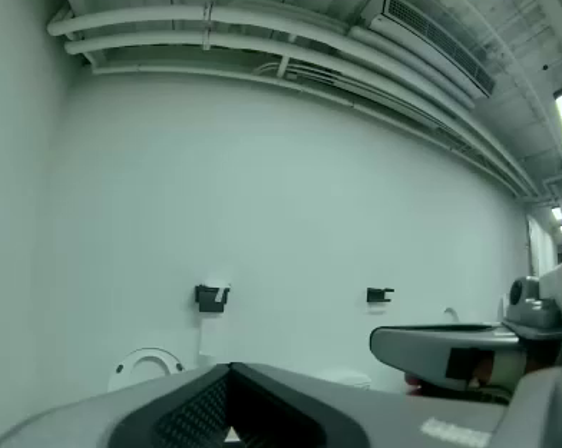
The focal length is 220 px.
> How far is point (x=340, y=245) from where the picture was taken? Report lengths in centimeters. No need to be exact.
146 cm
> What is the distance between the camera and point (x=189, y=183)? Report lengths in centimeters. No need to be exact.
118 cm
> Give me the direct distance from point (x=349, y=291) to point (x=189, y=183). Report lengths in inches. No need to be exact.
48 in
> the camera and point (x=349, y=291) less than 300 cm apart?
Yes
